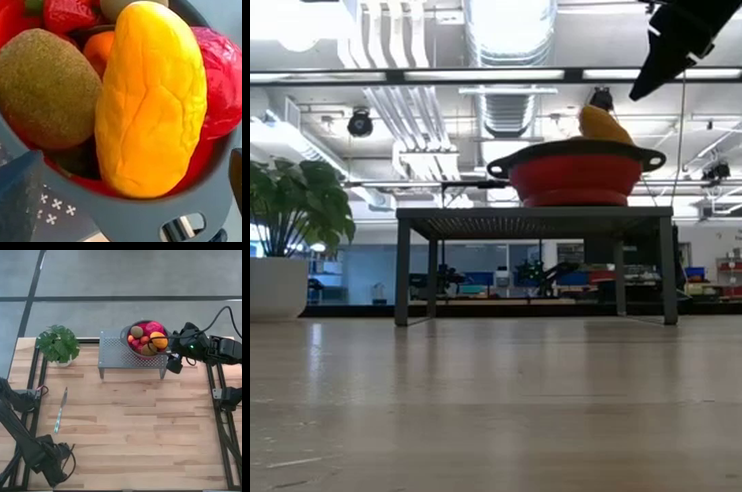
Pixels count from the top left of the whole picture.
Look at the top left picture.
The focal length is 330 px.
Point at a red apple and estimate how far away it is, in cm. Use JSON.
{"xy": [225, 83], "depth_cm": 19.5}
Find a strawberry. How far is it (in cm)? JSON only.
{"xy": [63, 9], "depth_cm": 22.2}
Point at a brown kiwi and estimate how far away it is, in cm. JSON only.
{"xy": [43, 88], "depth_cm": 17.2}
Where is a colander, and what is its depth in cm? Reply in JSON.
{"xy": [198, 196], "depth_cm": 19.6}
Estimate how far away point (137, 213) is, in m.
0.174
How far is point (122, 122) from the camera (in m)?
0.153
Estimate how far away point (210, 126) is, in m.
0.204
